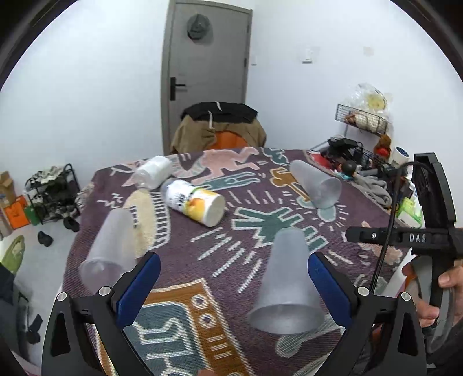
1. To put the small bottle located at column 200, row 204 at the frosted grey plastic cup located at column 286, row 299, which way in the frame must it move? Answer with up or down.
down
2. The grey cloth located at column 373, row 187: which way does the frosted grey plastic cup have to move to get there, right or left?
right
3. Moving the small bottle so it sits at the frosted grey plastic cup: farther from the camera, or closer to the camera?
closer
